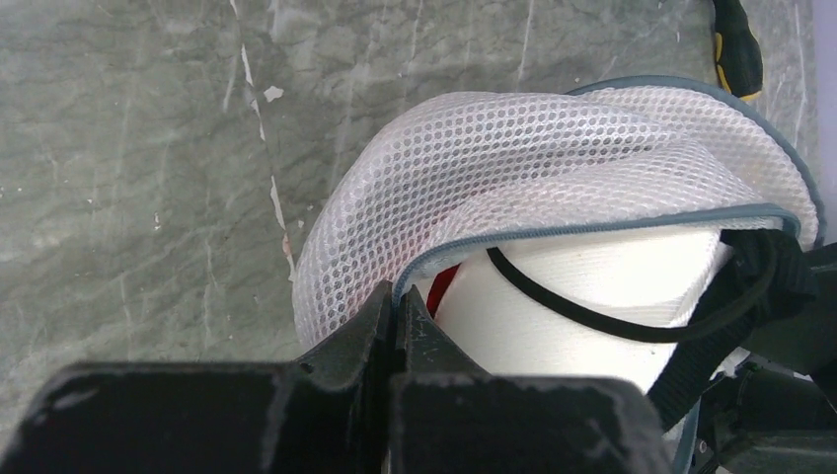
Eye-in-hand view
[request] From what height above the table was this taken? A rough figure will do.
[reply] approximately 20 centimetres
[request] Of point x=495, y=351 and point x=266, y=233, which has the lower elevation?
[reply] point x=266, y=233
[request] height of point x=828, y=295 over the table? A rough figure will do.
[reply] approximately 14 centimetres
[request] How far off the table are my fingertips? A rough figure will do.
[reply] approximately 7 centimetres
